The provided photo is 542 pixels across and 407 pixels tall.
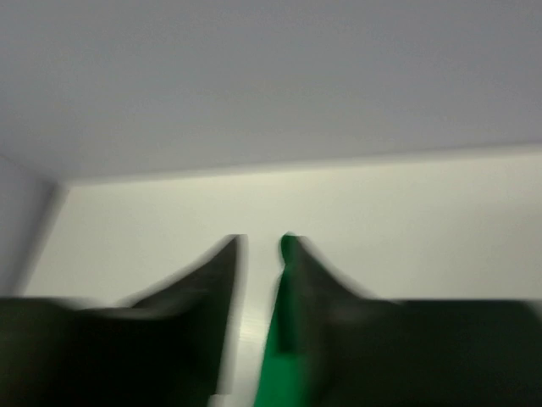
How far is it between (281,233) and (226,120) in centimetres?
20.5

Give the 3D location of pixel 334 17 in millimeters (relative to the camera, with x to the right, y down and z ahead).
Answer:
(56, -185, 332)

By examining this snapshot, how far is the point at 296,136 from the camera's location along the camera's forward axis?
0.54 m

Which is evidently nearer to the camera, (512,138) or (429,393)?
(429,393)

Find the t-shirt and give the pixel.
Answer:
(275, 373)

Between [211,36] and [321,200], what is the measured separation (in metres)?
0.31

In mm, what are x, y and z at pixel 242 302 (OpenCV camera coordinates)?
(-57, 161, 535)

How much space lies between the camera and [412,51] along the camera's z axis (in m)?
0.36

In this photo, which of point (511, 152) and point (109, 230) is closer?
point (511, 152)

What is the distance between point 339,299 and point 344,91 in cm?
39.2

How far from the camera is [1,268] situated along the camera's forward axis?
2.397 feet

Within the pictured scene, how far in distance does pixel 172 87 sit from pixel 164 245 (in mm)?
303

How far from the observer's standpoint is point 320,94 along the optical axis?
43.9 centimetres

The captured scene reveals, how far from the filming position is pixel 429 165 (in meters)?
0.54

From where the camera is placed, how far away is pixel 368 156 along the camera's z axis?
56.2cm

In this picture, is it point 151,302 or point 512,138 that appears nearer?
point 151,302

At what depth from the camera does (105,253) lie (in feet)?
2.19

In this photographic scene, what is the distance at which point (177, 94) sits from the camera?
1.550 feet
